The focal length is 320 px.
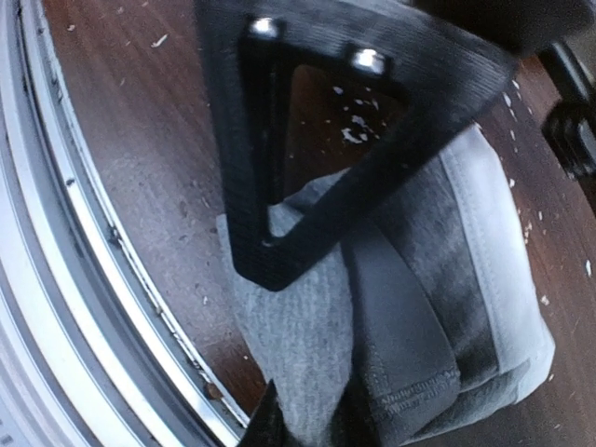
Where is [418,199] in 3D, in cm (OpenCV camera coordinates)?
(3.8, -0.7, 9.8)

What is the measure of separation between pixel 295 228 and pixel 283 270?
0.042 feet

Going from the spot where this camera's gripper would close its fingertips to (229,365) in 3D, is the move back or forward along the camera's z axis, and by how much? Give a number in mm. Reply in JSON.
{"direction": "forward", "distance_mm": 17}

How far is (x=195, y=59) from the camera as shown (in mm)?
122

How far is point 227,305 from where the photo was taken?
0.368ft

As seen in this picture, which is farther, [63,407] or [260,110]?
[63,407]

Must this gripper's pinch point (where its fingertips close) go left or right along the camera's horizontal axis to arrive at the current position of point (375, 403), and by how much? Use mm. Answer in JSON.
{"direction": "right", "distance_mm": 21}

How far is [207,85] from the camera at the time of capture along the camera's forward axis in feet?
0.210

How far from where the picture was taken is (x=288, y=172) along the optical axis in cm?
11.9

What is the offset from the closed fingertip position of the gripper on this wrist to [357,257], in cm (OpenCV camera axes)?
(1.6, -4.3, 0.8)

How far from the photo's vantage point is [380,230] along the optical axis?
0.105 metres

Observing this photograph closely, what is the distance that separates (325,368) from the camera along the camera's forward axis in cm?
7.6

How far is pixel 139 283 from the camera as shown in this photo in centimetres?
13.3

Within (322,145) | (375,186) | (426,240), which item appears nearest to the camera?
(375,186)

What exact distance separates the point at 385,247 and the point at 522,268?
49 millimetres

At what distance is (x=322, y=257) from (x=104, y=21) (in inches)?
6.45

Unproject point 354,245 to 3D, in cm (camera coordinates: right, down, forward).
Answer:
(1.7, 0.8, 10.1)

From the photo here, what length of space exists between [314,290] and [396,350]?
0.109ft

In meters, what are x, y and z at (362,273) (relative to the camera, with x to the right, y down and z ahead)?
(0.019, 0.016, 0.098)

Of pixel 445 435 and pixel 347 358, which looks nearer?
pixel 347 358

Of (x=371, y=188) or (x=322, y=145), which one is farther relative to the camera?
(x=322, y=145)

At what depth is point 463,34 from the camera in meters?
0.041

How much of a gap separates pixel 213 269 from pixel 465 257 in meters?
0.087

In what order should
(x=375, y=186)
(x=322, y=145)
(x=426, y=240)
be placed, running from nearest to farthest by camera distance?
(x=375, y=186) < (x=426, y=240) < (x=322, y=145)

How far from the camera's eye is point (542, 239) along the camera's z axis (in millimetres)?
125

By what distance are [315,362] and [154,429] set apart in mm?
90

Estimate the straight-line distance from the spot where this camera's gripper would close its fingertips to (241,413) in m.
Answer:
0.039
